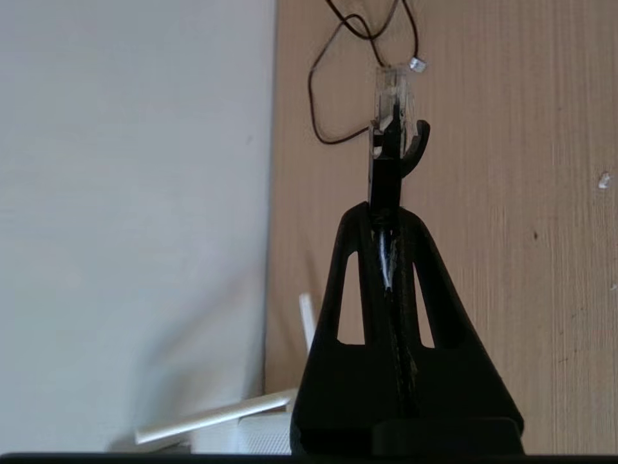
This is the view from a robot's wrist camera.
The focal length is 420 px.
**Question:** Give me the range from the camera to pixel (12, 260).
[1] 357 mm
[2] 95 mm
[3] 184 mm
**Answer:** [1] 357 mm

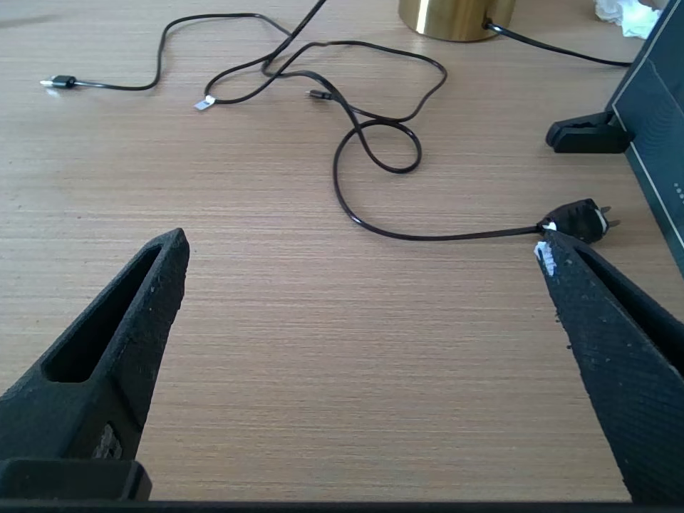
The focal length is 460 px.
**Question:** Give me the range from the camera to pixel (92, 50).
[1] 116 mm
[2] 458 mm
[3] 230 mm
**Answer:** [2] 458 mm

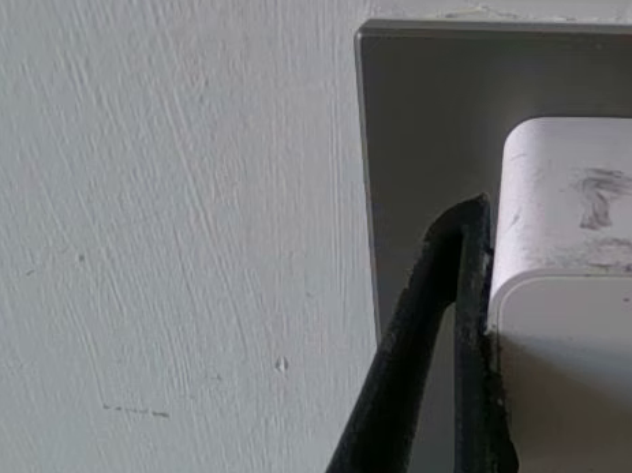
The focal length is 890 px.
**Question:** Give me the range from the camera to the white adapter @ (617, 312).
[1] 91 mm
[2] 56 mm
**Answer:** [1] 91 mm

